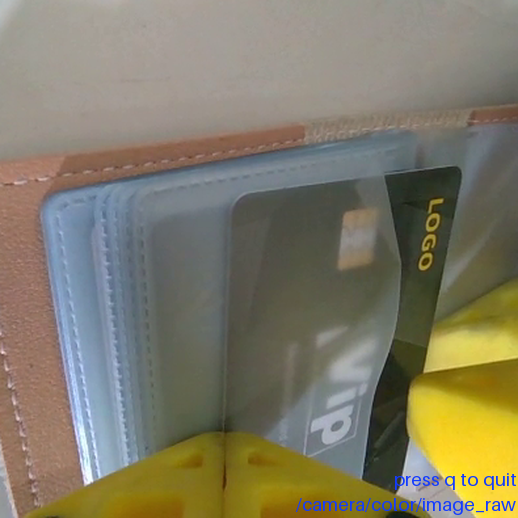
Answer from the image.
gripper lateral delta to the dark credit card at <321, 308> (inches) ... right: 0.7
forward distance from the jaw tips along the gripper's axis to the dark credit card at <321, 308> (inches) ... 0.6
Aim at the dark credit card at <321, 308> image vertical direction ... up
